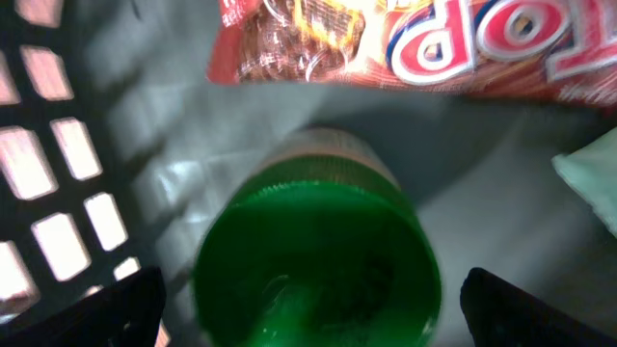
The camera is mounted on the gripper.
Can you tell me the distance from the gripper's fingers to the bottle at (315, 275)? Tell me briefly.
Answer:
The bottle is 1.2 cm away.
